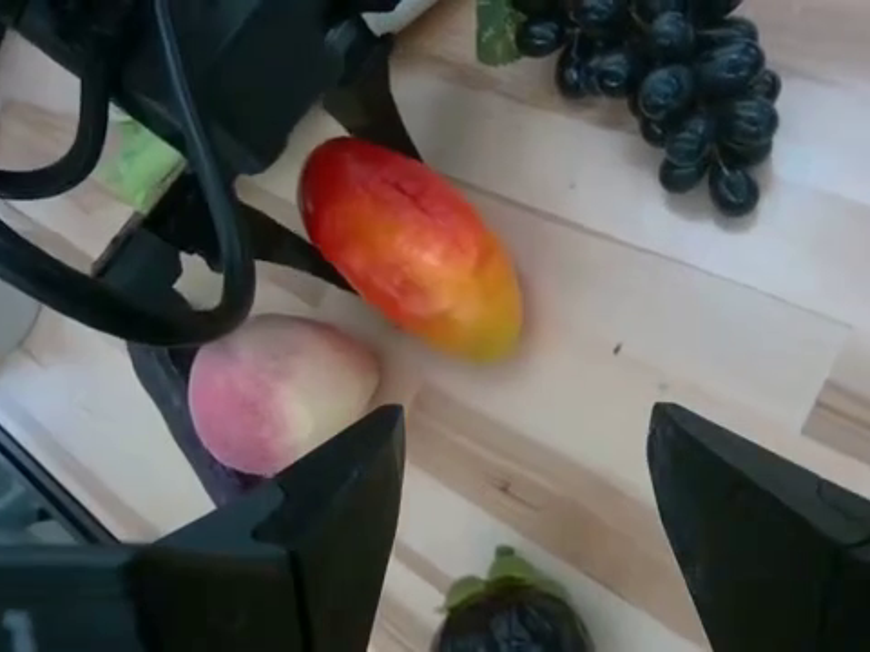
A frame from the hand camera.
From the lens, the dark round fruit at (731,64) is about 20 cm away.
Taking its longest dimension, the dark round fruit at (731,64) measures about 2 cm.
